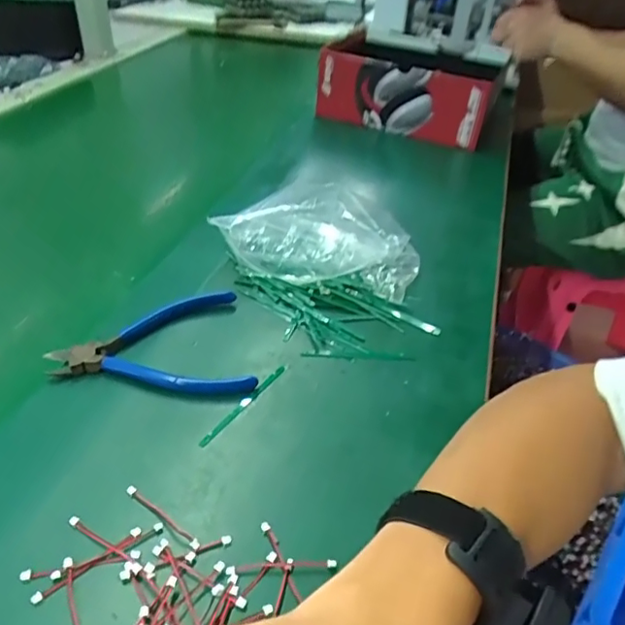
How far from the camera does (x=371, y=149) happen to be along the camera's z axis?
85.8 centimetres

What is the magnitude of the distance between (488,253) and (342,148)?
1.381 ft

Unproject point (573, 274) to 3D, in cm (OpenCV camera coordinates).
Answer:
(52.6, -7.7, 111.7)

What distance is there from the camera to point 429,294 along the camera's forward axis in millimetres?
499

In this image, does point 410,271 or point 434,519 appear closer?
point 434,519

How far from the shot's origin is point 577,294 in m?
1.168

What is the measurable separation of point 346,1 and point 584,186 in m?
0.607

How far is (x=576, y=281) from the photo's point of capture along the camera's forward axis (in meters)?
1.147

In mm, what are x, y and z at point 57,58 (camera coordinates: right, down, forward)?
(-480, -478, 1043)

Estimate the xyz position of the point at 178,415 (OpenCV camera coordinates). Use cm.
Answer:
(-9.0, 6.9, 37.1)

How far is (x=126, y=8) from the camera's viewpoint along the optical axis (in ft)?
5.105

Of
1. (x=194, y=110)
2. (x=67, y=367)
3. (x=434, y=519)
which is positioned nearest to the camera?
(x=434, y=519)

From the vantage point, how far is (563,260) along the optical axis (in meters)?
1.082

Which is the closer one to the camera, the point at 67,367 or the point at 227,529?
the point at 227,529

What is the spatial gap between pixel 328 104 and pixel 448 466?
2.290ft

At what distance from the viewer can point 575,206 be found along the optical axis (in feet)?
3.589

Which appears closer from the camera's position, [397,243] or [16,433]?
[16,433]

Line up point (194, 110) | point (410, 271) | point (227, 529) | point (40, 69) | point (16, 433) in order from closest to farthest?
1. point (227, 529)
2. point (16, 433)
3. point (410, 271)
4. point (40, 69)
5. point (194, 110)

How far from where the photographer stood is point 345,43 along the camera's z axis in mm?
1268

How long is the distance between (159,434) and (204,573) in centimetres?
9.7

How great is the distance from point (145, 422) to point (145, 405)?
1.6 cm

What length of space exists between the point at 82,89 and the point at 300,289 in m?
0.854

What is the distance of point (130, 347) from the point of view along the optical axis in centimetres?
42.1
